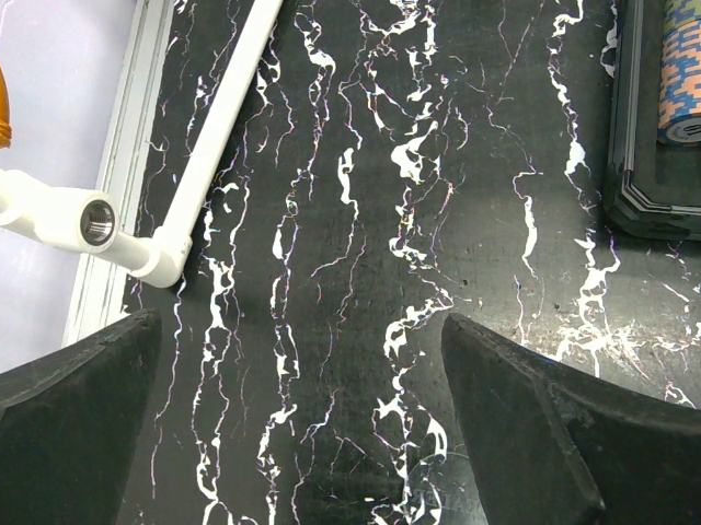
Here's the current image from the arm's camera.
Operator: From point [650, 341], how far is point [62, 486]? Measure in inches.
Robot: 14 inches
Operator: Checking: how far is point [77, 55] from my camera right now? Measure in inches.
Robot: 20 inches
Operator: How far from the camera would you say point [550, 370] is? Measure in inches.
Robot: 4 inches
